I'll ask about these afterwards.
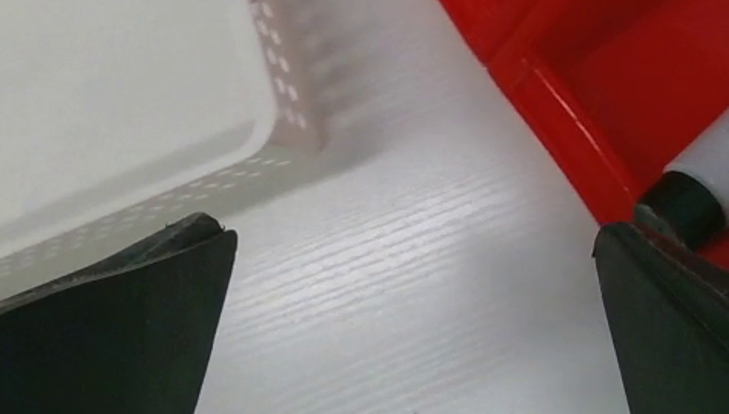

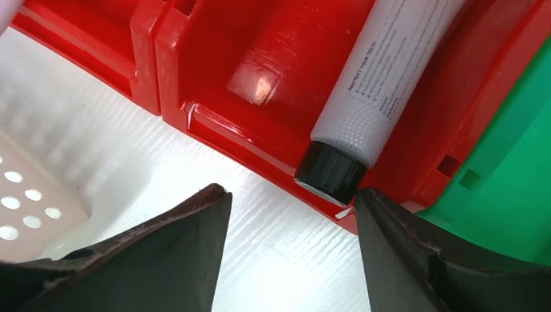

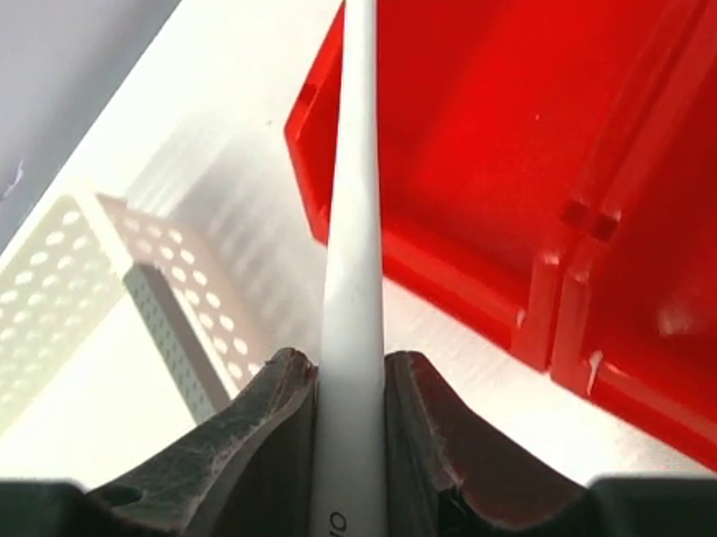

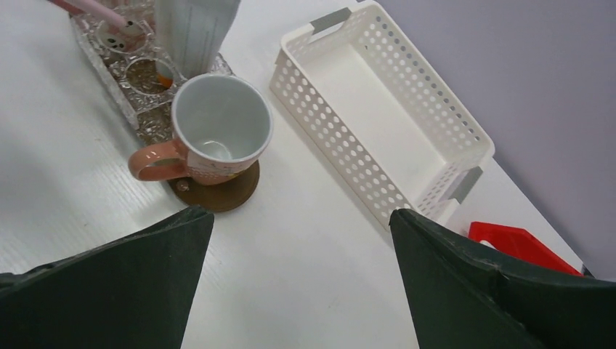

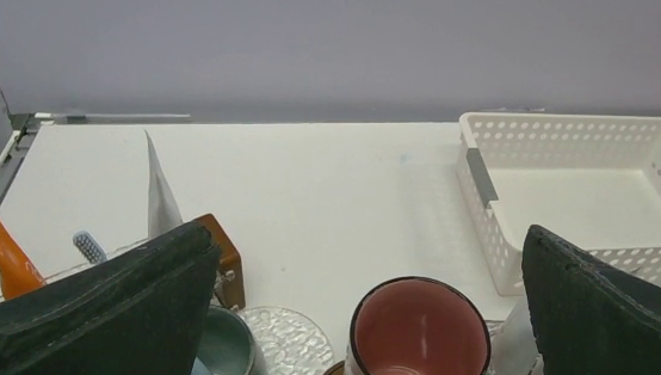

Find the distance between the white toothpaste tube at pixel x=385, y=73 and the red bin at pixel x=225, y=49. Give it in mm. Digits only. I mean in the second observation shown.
80
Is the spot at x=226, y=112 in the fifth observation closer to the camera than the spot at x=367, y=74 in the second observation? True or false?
false
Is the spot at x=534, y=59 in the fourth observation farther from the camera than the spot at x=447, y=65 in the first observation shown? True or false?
true
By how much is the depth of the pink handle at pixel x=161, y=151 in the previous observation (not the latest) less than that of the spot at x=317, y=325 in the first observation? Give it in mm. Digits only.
91
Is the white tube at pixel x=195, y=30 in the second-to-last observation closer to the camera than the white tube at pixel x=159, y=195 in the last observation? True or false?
true
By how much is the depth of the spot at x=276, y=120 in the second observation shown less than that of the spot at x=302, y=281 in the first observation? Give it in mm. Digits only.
140
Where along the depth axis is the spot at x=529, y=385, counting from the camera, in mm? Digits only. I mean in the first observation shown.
305
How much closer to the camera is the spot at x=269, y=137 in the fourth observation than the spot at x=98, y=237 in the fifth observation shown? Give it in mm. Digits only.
279
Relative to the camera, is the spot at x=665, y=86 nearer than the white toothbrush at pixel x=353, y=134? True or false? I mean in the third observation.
false
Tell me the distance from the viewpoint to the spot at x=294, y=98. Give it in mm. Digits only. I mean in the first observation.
315
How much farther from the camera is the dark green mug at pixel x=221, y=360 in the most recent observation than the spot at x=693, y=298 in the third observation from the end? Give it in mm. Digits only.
132
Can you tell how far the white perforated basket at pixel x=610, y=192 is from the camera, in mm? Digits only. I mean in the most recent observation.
623
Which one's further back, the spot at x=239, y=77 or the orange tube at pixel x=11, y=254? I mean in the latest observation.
spot at x=239, y=77
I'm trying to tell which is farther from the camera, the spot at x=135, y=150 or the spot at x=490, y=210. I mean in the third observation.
spot at x=135, y=150
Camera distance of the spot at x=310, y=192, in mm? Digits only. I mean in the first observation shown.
337
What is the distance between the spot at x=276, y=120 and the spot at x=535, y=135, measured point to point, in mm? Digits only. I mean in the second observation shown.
153
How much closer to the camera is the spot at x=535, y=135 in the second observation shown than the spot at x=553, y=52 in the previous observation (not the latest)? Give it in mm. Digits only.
262
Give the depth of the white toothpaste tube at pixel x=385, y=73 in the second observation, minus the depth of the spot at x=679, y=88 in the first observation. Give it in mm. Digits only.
-152
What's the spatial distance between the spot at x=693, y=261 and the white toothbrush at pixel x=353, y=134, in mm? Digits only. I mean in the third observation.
172
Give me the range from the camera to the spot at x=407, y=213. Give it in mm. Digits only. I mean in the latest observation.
585
